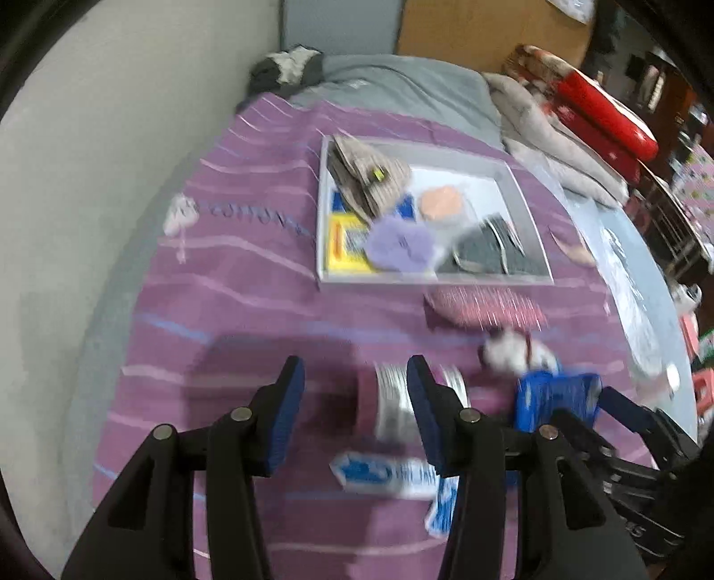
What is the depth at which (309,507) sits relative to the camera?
0.133 meters

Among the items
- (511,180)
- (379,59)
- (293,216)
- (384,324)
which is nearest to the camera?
(384,324)

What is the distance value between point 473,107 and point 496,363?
2.423 ft

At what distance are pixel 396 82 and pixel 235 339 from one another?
2.336 feet

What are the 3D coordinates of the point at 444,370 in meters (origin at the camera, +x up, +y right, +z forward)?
(-0.050, 0.059, 0.169)

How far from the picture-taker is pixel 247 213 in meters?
0.239

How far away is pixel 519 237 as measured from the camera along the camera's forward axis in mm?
307

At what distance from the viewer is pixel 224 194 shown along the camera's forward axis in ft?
0.823

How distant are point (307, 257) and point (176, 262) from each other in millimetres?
120

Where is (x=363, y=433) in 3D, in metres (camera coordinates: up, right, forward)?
(-0.079, 0.005, 0.142)

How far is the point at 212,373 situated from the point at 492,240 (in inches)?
10.74

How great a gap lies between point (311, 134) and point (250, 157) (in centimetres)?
8.5

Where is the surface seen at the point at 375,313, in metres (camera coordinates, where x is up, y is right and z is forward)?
(-0.016, 0.019, 0.230)

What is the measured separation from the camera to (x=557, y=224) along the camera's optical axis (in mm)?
313

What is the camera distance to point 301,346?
19.7cm

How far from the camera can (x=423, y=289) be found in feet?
0.819

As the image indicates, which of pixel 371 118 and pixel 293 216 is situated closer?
pixel 293 216

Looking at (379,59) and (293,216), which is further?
(379,59)

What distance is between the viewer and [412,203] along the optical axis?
308mm

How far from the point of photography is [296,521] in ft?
0.416

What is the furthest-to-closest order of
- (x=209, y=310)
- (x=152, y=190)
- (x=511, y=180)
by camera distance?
1. (x=152, y=190)
2. (x=511, y=180)
3. (x=209, y=310)

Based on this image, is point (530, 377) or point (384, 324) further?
point (384, 324)

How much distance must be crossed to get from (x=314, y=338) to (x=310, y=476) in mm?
101
